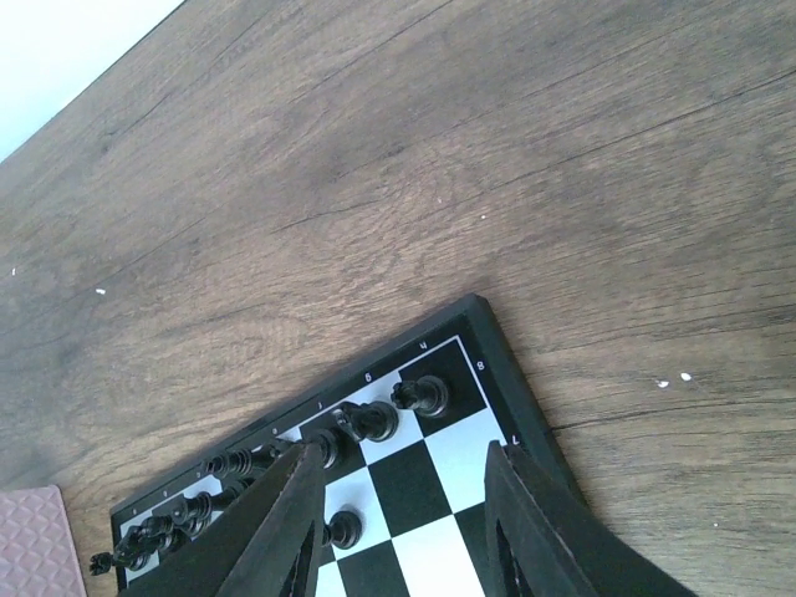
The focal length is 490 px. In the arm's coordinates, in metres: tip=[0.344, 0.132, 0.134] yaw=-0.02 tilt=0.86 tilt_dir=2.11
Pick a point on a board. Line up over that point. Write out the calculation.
Board: pixel (413, 485)
Spot straight below the gripper: (552, 453)
Offset right in the image ≈ -0.058 m
Offset up in the image ≈ -0.015 m
Image right, in the arm's axes = (cos(yaw), sin(yaw)) = (cos(-0.02), sin(-0.02)) = (1.000, -0.020)
Image up, in the arm's axes = (-sin(yaw), cos(yaw)) = (0.020, 1.000)
Move = offset right * image right + offset up * image up = -0.058 * (1.000, -0.020) + (-0.015) * (0.020, 1.000) = (-0.058, -0.014) m
Goal = tip + move = (0.344, 0.132) + (-0.058, -0.014) = (0.286, 0.118) m
Length of the move = sqrt((-0.058)^2 + (-0.014)^2) = 0.060 m
Lined up before moving (within 0.02 m)? 0.060 >= 0.02, so no
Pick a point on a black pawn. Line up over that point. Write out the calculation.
Black pawn: pixel (424, 397)
Spot straight below the gripper: (552, 453)
Offset right in the image ≈ -0.042 m
Offset up in the image ≈ 0.020 m
Image right, in the arm's axes = (cos(yaw), sin(yaw)) = (cos(-0.02), sin(-0.02)) = (1.000, -0.020)
Image up, in the arm's axes = (-sin(yaw), cos(yaw)) = (0.020, 1.000)
Move = offset right * image right + offset up * image up = -0.042 * (1.000, -0.020) + 0.020 * (0.020, 1.000) = (-0.042, 0.021) m
Goal = tip + move = (0.344, 0.132) + (-0.042, 0.021) = (0.302, 0.153) m
Length of the move = sqrt((-0.042)^2 + 0.021^2) = 0.047 m
Lined up before moving (within 0.02 m)? 0.047 >= 0.02, so no
